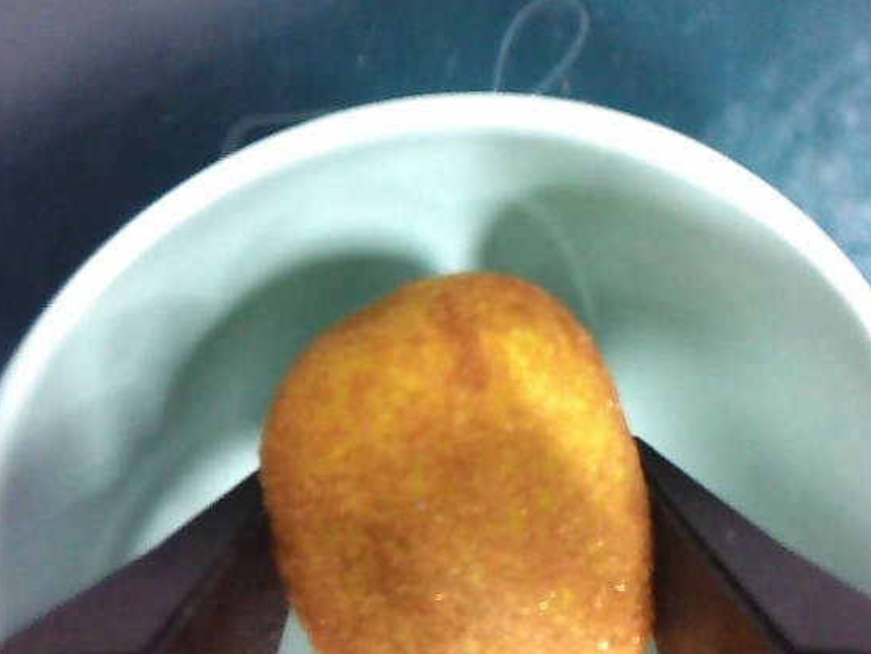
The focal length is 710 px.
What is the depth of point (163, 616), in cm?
7.4
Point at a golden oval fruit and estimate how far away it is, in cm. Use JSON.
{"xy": [459, 464], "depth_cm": 8.4}
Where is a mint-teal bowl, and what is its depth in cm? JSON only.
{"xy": [426, 122], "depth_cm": 8.3}
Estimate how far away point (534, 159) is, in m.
0.096
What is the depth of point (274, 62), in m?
0.136
